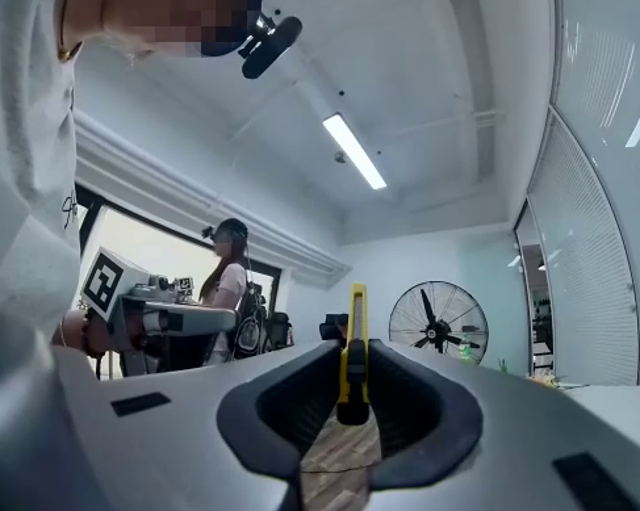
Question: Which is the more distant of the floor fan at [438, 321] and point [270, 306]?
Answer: point [270, 306]

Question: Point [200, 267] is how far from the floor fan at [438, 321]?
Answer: around 2.72 metres

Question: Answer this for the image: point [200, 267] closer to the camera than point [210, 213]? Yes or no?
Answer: no

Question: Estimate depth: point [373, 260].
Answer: around 3.40 metres

